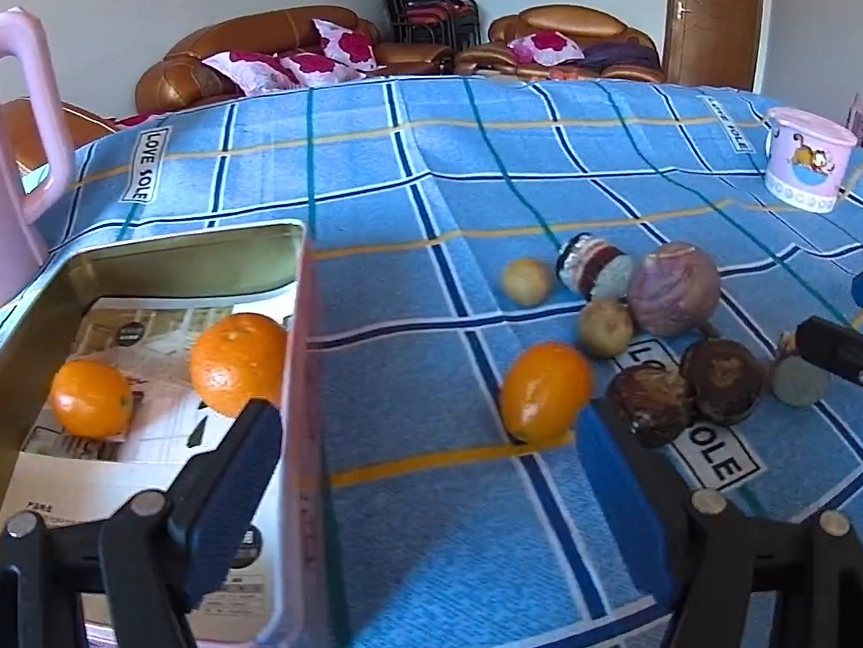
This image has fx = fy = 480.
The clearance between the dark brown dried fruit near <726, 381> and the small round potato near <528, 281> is 7.9 cm.
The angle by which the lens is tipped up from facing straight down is 49°.
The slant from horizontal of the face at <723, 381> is 29°.
